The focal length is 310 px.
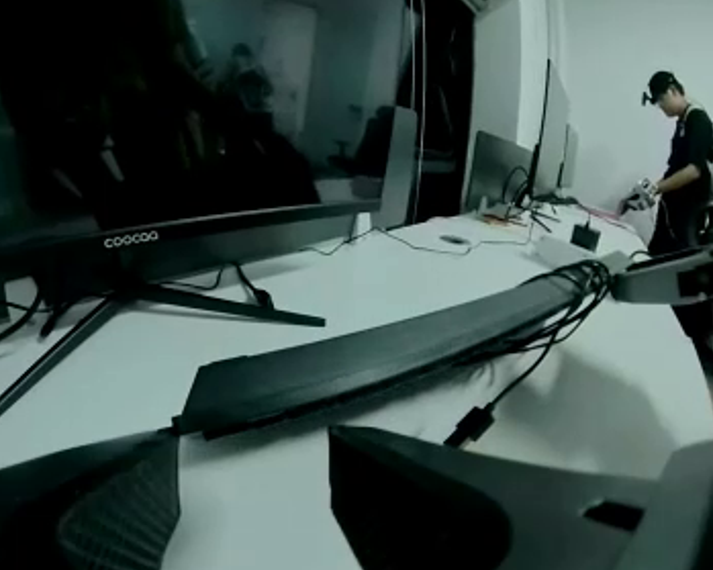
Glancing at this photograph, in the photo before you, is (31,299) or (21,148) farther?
(31,299)

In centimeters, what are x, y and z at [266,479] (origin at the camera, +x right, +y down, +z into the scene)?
(-4.7, 11.8, 16.3)

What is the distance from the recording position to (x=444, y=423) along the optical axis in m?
0.232

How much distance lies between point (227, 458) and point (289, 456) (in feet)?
0.128

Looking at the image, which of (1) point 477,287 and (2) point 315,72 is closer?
(2) point 315,72

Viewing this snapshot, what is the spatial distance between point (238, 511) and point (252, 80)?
308 mm

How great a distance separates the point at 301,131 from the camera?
0.900 ft

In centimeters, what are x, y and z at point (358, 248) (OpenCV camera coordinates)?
(0.5, -6.6, 56.8)

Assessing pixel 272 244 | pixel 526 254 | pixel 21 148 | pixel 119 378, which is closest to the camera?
pixel 21 148

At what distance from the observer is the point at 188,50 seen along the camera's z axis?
167 mm

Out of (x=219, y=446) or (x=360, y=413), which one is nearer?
(x=219, y=446)

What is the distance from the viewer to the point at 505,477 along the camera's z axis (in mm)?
59

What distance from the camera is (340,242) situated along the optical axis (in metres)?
0.567

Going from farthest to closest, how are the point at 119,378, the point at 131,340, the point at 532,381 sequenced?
the point at 532,381
the point at 131,340
the point at 119,378

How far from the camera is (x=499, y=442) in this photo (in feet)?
0.733

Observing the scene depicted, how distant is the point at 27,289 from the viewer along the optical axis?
19.4 centimetres

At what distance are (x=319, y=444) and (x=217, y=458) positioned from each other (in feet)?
0.221

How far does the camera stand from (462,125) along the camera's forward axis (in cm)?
157.7

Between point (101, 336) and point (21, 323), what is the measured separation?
81 millimetres

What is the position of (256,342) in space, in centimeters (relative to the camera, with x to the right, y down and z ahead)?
(-9.2, 5.6, 27.9)

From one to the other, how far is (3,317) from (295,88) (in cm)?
39.1

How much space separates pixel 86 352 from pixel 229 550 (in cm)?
21.5

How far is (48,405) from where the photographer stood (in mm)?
146
